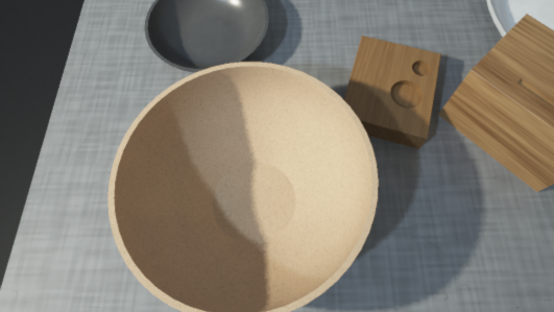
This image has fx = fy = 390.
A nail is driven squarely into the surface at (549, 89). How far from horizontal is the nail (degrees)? 89°
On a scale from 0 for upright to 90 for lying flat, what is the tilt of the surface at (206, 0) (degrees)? 53°
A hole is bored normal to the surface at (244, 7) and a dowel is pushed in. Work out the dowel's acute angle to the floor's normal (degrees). 40°
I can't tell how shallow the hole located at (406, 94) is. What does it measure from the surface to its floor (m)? 0.007m
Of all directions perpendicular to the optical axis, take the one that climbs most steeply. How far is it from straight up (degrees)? 69°
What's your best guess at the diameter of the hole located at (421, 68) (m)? 0.016m
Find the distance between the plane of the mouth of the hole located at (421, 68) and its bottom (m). 0.006m
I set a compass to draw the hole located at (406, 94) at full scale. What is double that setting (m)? 0.028m
